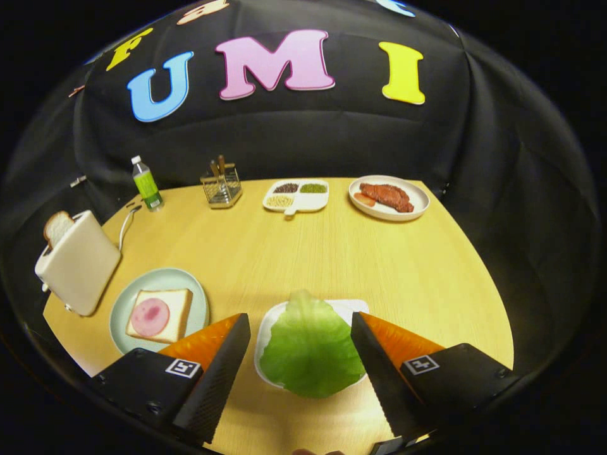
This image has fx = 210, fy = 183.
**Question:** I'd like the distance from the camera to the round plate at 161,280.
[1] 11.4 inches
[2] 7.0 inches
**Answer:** 1

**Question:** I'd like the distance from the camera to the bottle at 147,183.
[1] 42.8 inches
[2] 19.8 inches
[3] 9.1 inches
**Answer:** 2

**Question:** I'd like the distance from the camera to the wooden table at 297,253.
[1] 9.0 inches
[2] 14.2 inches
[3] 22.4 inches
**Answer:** 2

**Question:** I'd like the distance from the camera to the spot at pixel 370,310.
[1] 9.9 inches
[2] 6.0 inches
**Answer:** 1

